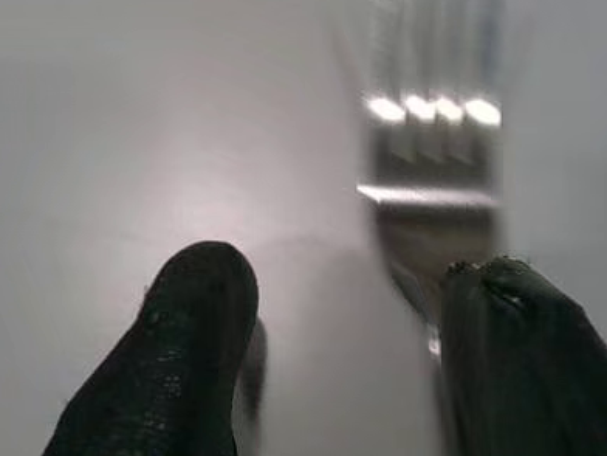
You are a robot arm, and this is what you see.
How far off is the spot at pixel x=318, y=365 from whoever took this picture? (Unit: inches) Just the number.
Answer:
4.3
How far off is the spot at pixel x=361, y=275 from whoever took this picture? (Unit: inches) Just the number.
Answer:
4.6
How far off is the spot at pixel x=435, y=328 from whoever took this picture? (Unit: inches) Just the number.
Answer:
4.4
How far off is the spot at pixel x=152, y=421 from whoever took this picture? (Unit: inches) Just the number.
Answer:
2.5
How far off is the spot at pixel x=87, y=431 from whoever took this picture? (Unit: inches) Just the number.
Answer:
2.5
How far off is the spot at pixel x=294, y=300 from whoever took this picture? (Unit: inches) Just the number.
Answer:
4.6
